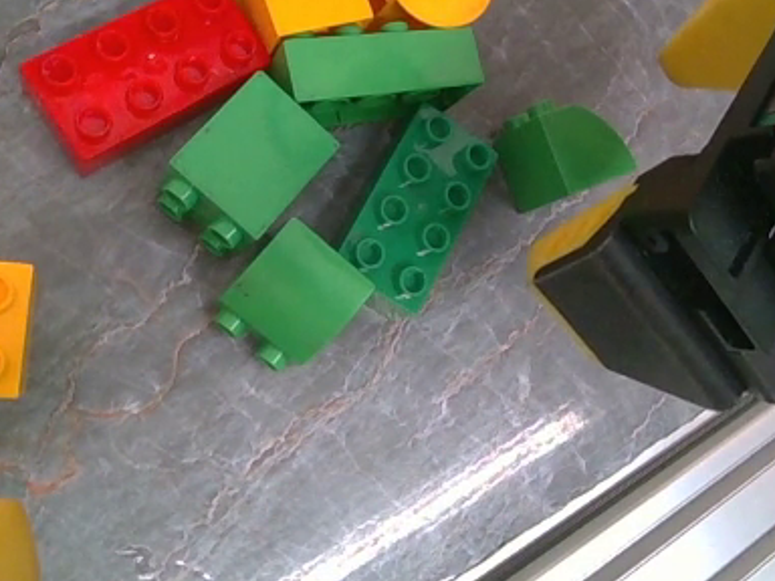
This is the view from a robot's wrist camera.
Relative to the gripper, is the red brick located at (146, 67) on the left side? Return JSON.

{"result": true}

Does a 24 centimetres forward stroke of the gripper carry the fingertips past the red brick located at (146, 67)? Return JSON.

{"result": true}

